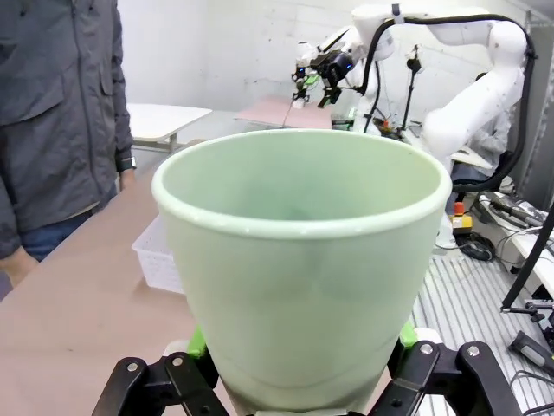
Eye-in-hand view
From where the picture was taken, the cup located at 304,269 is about 2.2 in away.
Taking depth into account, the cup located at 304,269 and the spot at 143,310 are 15.8 in apart.
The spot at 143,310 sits 15.3 in from the camera.
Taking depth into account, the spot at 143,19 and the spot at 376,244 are 119.7 in apart.
